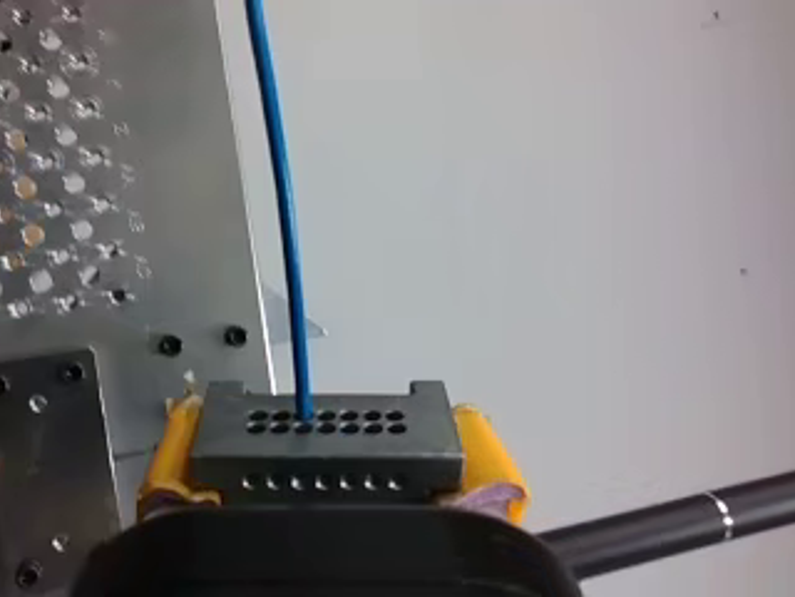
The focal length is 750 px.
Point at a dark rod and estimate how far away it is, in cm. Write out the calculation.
Location: (709, 511)
Endpoints: (688, 498), (700, 546)
Size in the image = sqrt((700 - 688)^2 + (546 - 498)^2) = 49 px
Physical size: about 2.7 cm
Distance = focal length * physical size / size in the image = 750 * 2.7 / 49 = 41.3 cm
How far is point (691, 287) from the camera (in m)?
0.432
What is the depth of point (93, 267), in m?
0.325
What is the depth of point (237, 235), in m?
0.340
